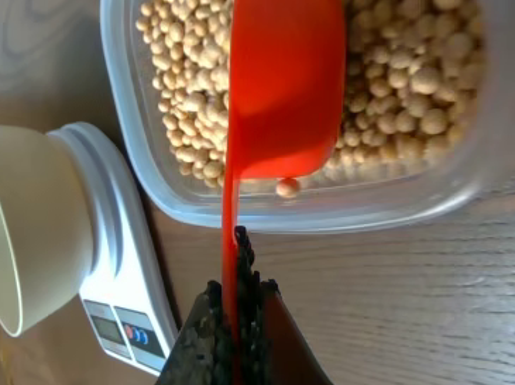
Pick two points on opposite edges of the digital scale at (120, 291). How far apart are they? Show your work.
Physical size ≈ 21.8 cm
Edges: (75, 124), (144, 370)
Apparent size = √((144 − 75)² + (370 − 124)²) = 255 px
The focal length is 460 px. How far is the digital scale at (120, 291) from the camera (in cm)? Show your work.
Depth = focal length × physical size ÷ apparent size = 460 × 21.8 ÷ 255 = 39.3 cm
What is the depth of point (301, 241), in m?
0.24
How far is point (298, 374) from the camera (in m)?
0.06
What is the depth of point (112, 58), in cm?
19.8
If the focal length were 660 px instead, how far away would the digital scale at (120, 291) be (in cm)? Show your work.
Depth = focal length × physical size ÷ apparent size = 660 × 21.8 ÷ 255 = 56.4 cm
